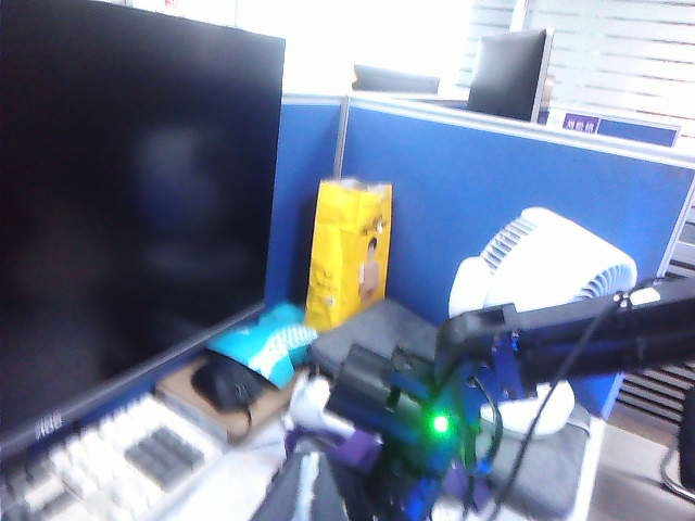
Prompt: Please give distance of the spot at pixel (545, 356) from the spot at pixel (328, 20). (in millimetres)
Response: Roughly 2353 mm

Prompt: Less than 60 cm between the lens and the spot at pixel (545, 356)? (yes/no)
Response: Yes

